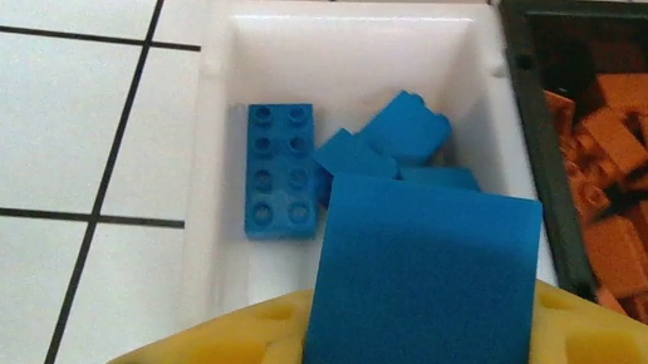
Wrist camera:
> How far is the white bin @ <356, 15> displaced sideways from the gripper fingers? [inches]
Just about 0.6 inches to the left.
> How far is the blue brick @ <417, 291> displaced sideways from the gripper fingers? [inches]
Just about 0.1 inches to the right.
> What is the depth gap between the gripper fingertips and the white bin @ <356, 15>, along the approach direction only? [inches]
Roughly 5.3 inches ahead of the tips.
